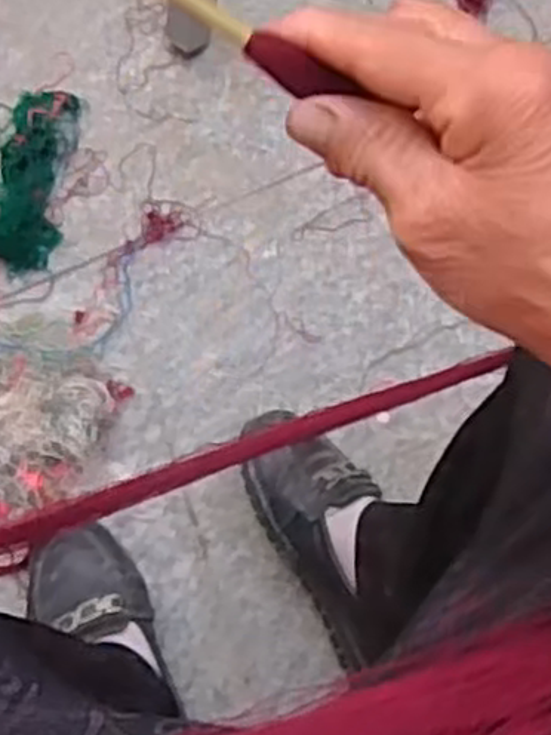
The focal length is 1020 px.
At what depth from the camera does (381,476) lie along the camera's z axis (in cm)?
79.7

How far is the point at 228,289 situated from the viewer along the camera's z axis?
853 millimetres

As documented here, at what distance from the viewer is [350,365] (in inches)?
32.73

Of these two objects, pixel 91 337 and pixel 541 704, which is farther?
pixel 91 337

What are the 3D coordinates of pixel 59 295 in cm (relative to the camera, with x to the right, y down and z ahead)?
(-17.7, -6.0, 85.1)

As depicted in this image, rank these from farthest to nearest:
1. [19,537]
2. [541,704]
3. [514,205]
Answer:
[19,537] > [541,704] > [514,205]

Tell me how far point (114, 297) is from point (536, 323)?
615mm

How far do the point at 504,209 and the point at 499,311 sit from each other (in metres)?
0.031

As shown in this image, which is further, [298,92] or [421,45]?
[298,92]

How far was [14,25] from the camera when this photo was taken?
93.3cm

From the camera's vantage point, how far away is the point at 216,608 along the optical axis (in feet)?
2.553

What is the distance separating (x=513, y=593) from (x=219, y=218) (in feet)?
1.814

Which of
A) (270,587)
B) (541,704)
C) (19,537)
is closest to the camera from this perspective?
(541,704)

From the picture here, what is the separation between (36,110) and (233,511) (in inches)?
14.74

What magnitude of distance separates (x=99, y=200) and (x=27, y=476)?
25.6cm

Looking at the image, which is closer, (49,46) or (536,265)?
(536,265)

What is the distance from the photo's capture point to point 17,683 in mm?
405

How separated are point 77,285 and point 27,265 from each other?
1.78 inches

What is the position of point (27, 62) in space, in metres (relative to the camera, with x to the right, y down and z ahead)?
(-0.222, -0.274, 0.917)

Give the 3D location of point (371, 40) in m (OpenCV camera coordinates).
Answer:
(0.026, -0.089, 0.273)

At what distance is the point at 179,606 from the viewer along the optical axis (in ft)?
2.566

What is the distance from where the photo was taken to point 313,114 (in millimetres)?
296

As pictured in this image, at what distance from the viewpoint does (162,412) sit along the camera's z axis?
2.695 ft
